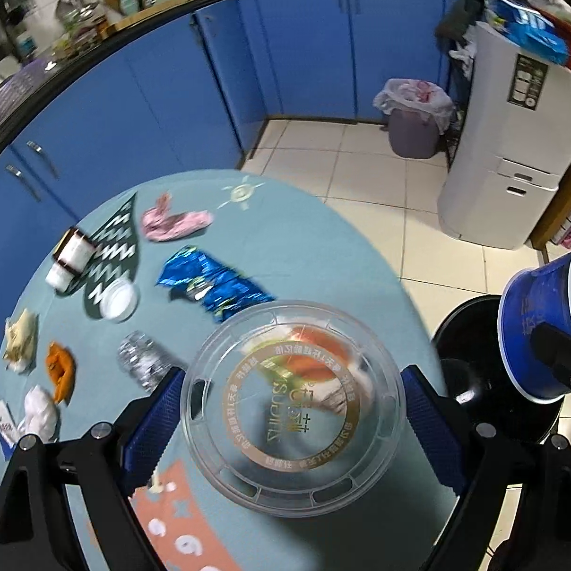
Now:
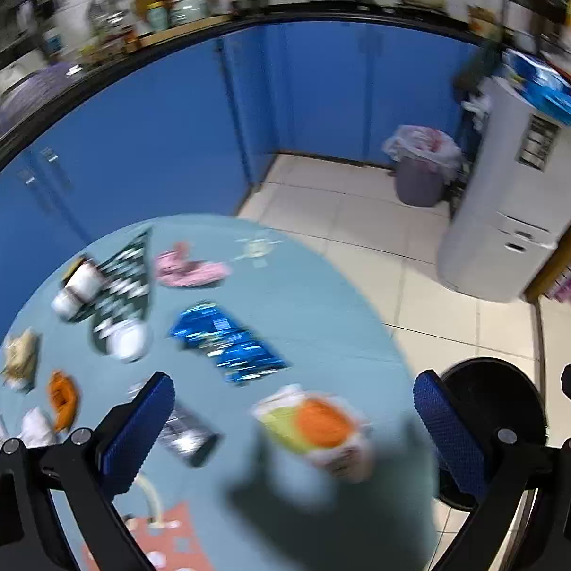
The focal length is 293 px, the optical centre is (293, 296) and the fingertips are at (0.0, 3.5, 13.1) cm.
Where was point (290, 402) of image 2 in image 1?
[280, 332]
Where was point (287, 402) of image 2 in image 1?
[277, 332]
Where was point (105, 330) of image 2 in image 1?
[97, 296]
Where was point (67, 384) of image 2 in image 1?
[64, 354]
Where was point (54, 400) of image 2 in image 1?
[52, 372]
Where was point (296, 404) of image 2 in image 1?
[287, 334]
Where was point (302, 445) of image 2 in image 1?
[297, 380]
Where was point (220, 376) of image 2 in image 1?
[209, 319]
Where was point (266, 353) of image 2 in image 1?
[254, 289]
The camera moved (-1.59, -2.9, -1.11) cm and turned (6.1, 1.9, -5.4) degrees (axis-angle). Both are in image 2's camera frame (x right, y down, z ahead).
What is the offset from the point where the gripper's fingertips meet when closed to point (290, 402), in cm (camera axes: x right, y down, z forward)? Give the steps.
Match in image 1: (280, 332)
Lens distortion: too large to triangulate
Estimated depth ~ 17.9 cm
Right of the camera ~ -0.2 cm
Down from the camera ~ 6.8 cm
Offset = (right, down, depth) - fingertips = (-0.2, 6.8, 17.9) - (0.0, 3.5, 13.1) = (-0.2, 3.3, 4.8) cm
Would the fingertips close on that exact spot? no
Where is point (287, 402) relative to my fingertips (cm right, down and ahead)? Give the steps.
Match in image 1: (277, 332)
Lens distortion: too large to triangulate
Estimated depth ~ 18.0 cm
Right of the camera ~ -0.4 cm
Down from the camera ~ 6.8 cm
Offset = (right, down, depth) - fingertips = (-0.4, 6.8, 18.0) - (0.0, 3.5, 13.1) = (-0.4, 3.3, 4.9) cm
Would the fingertips close on that exact spot? no
